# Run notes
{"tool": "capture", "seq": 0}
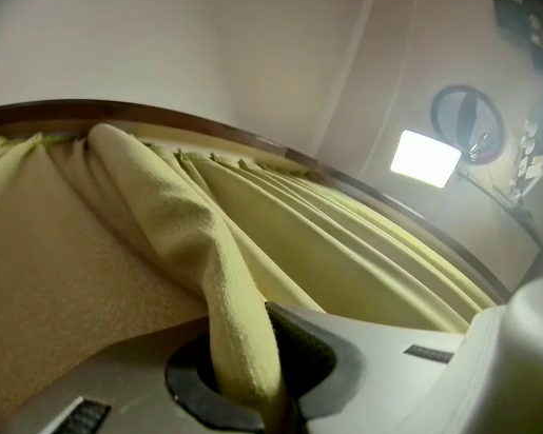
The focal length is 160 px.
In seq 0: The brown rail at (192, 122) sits 624mm from the camera.
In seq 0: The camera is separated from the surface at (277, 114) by 1263mm.
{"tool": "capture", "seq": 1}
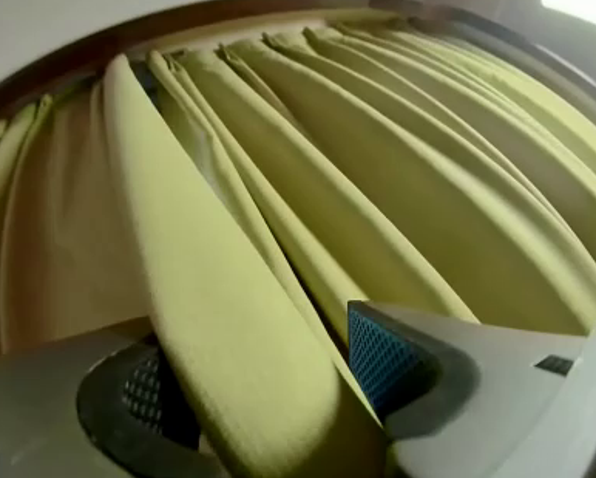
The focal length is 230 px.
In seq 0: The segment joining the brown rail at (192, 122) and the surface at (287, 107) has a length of 985mm.
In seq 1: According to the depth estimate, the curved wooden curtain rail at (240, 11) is 519mm from the camera.
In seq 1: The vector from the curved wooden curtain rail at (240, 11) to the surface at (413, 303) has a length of 901mm.
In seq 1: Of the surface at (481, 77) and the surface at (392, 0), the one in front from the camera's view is the surface at (481, 77).
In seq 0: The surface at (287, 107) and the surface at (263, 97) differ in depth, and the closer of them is the surface at (263, 97).
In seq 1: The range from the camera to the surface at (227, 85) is 425mm.
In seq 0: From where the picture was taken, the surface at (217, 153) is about 809mm away.
